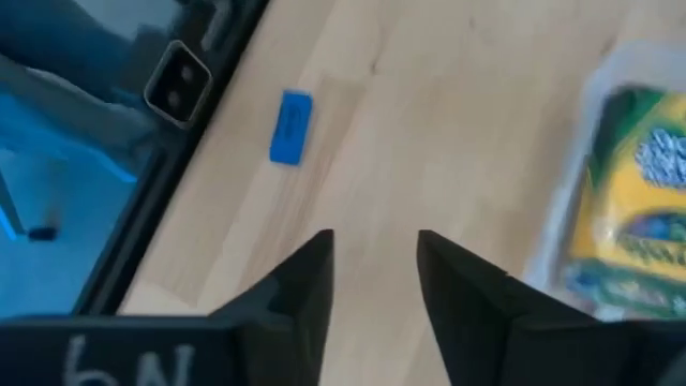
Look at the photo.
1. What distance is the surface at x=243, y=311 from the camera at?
6.1 centimetres
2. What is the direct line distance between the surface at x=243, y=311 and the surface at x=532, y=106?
23.2 centimetres
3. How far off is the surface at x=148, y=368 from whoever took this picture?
3.5 centimetres
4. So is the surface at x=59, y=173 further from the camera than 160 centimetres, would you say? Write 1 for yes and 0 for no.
0
